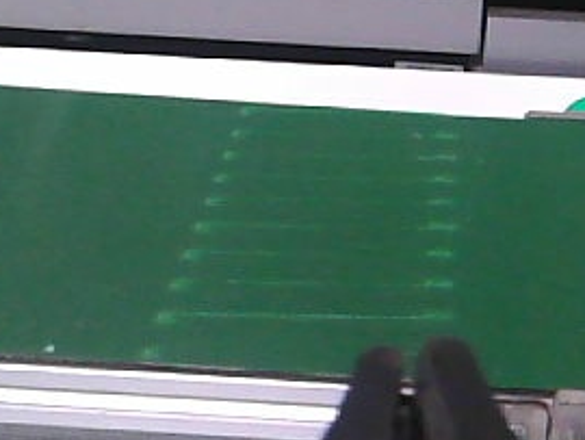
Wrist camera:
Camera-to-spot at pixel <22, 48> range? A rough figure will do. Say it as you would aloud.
sixty-one centimetres
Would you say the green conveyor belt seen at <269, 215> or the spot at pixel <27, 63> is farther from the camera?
the spot at pixel <27, 63>
